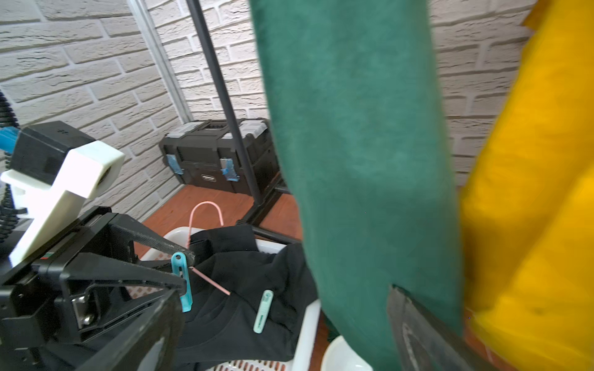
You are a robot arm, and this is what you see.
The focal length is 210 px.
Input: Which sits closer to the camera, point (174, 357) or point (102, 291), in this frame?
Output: point (174, 357)
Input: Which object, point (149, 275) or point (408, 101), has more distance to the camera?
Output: point (149, 275)
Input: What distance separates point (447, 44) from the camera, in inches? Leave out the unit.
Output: 16.9
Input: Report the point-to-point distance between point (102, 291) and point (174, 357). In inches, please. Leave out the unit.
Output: 5.7
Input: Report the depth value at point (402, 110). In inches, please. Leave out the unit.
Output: 2.7
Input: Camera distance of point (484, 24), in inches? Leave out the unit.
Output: 15.6
